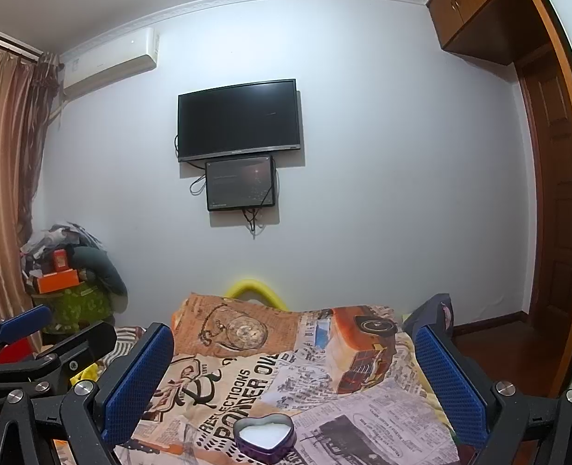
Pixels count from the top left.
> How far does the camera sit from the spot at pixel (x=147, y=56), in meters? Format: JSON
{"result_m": 1.48}
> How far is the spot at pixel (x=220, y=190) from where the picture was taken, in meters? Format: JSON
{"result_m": 1.58}
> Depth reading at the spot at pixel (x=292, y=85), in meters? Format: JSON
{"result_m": 1.52}
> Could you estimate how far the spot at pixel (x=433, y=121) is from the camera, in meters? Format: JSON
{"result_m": 1.55}
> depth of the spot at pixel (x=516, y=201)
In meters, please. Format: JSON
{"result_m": 1.56}
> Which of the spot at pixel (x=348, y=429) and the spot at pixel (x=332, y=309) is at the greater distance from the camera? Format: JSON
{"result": "spot at pixel (x=332, y=309)"}
